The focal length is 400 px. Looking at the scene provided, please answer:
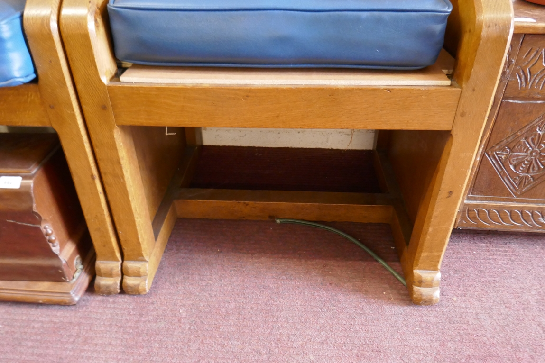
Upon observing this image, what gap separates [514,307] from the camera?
88cm

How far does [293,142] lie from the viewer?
1.48 m

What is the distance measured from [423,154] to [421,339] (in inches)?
15.8

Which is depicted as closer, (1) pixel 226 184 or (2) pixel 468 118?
(2) pixel 468 118

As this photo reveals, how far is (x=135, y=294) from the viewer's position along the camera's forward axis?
0.91 metres

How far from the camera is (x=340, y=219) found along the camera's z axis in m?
1.11

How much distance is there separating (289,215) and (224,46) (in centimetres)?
57

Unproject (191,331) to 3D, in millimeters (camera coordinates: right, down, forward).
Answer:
(-167, 312, 831)

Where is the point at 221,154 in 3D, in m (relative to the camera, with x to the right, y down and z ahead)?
(-0.18, -0.10, 1.44)

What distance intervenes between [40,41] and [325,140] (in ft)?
3.31

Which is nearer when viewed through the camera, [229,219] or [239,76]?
[239,76]

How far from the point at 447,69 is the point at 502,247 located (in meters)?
0.59

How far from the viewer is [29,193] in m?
0.76

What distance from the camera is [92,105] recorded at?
0.70 meters

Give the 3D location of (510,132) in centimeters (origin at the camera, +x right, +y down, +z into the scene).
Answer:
(51, -10, 85)

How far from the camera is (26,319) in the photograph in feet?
2.83

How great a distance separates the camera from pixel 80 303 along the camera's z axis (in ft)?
2.95

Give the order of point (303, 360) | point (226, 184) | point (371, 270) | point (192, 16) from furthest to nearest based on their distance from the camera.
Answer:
point (226, 184)
point (371, 270)
point (303, 360)
point (192, 16)

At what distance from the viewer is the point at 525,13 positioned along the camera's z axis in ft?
2.56

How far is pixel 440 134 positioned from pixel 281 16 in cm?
39

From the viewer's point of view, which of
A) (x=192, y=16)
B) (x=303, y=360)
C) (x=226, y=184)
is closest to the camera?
(x=192, y=16)

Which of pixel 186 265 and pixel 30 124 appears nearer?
pixel 30 124

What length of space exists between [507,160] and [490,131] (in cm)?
9
